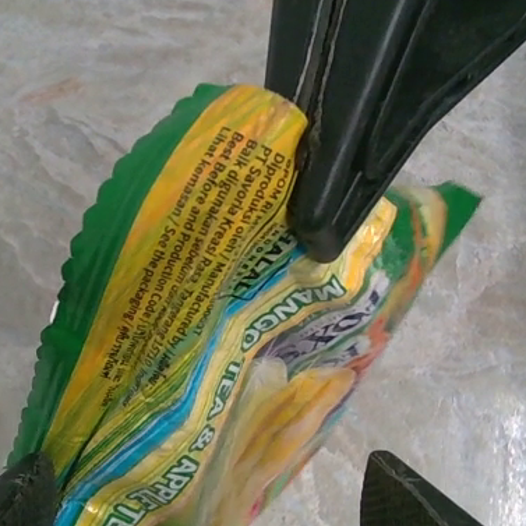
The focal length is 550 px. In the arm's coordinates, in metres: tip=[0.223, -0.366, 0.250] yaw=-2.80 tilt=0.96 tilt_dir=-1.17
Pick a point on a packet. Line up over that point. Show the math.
Packet: at (205, 353)
Where the gripper would land: (209, 482)
Gap right in the image ~ 0.002 m
Gap up in the image ~ 0.016 m
Image right, in the arm's axes = (cos(yaw), sin(yaw)) = (cos(-2.80), sin(-2.80)) = (-0.942, -0.335)
Image up, in the arm's axes = (-sin(yaw), cos(yaw)) = (0.335, -0.942)
Move = gap right * image right + gap up * image up = 0.002 * (-0.942, -0.335) + 0.016 * (0.335, -0.942) = (0.003, -0.016) m
Target = tip + move = (0.223, -0.366) + (0.003, -0.016) = (0.226, -0.382) m
Distance to move = sqrt(0.003**2 + (-0.016)**2) = 0.016 m
Already lined up (within 0.02 m)? 0.016 < 0.02, so yes
